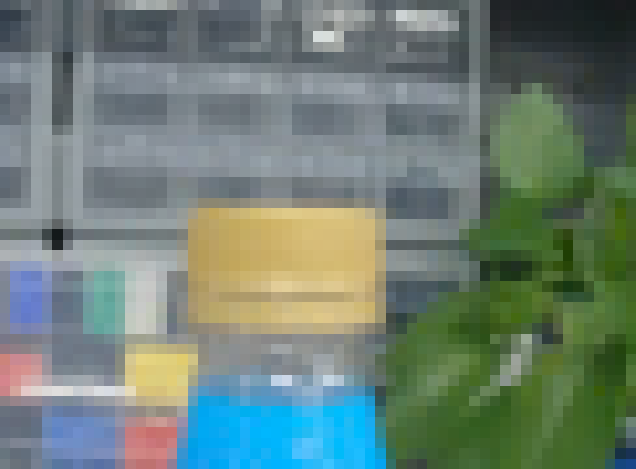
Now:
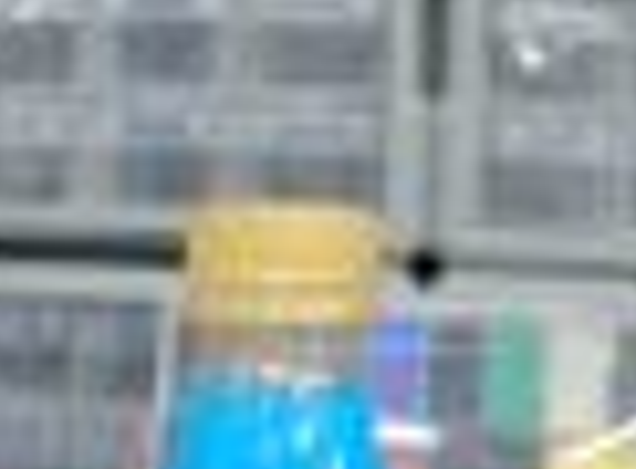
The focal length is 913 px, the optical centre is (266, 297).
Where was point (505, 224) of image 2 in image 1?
[105, 209]
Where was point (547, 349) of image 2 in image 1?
[127, 285]
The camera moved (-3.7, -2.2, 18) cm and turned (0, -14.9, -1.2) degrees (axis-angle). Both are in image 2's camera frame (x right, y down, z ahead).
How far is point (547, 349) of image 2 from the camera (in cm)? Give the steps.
Match in image 1: (127, 285)
Lens distortion: too large to triangulate
Depth by eye ≈ 26.4 cm
